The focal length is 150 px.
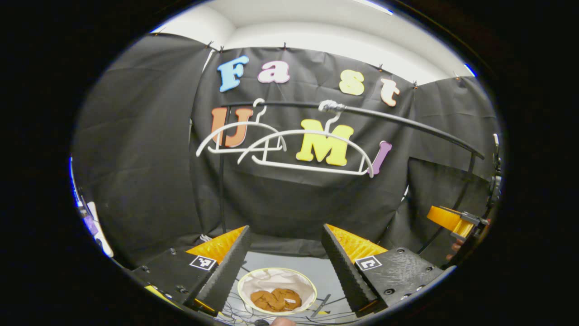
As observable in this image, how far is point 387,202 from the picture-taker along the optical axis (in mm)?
838

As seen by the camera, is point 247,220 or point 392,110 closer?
point 392,110

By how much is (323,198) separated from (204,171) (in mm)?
870

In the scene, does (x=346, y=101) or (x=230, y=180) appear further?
(x=230, y=180)

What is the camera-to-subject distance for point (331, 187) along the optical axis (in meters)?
0.88

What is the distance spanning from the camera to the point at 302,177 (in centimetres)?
86.6

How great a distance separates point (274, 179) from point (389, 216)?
0.94 meters

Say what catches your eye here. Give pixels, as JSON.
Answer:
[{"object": "round hamper", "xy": [244, 285]}, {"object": "clothes", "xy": [276, 299]}]

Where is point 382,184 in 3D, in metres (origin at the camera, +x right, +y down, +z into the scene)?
(0.641, 0.149, 0.825)

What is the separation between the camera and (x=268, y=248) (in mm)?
994

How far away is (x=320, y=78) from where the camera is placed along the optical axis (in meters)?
0.75

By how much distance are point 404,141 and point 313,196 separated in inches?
30.14

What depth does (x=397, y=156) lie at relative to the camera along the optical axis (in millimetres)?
762

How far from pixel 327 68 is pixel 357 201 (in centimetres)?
103.5

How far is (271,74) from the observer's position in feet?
2.56

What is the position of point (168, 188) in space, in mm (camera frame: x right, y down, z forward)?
(-834, 178, 744)

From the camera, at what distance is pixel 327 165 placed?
84.4 cm
